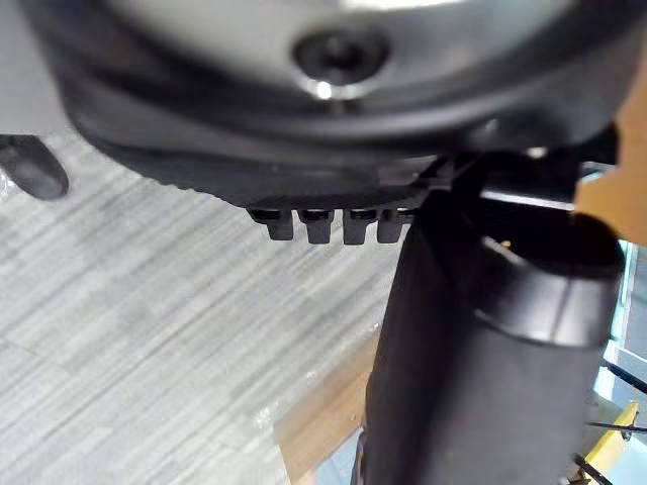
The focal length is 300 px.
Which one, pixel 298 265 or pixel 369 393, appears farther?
pixel 298 265

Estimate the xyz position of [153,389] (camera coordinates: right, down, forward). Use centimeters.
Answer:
(-47.2, 33.3, 78.3)

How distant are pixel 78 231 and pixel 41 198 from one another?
77mm

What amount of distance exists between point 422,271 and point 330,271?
31.97 inches

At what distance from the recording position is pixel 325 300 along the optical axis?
3.023 ft

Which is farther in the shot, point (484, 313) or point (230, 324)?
point (230, 324)

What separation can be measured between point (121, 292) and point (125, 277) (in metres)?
0.036

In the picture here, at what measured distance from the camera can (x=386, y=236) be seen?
128mm

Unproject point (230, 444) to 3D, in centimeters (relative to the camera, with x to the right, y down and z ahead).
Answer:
(-36.3, 63.1, 104.5)

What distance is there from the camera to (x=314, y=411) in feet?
3.064

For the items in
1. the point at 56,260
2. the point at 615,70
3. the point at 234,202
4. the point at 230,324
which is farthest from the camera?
the point at 230,324

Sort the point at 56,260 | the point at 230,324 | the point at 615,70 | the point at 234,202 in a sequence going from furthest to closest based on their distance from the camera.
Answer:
the point at 230,324 → the point at 56,260 → the point at 234,202 → the point at 615,70

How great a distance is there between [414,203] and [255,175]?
39mm

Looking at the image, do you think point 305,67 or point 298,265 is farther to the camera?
point 298,265

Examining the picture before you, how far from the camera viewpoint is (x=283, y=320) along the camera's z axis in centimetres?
87.9

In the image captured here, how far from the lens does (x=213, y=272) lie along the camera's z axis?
71.0cm

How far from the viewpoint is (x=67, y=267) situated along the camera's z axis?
58.4 centimetres

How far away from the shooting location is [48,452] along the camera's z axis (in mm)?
729

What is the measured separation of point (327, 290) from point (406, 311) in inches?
33.20

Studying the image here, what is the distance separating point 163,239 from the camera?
25.06 inches

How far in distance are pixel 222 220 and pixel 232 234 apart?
39 millimetres

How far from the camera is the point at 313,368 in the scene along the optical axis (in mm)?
1052

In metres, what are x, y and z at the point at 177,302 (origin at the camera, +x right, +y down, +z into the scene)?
(-0.368, 0.099, 0.703)
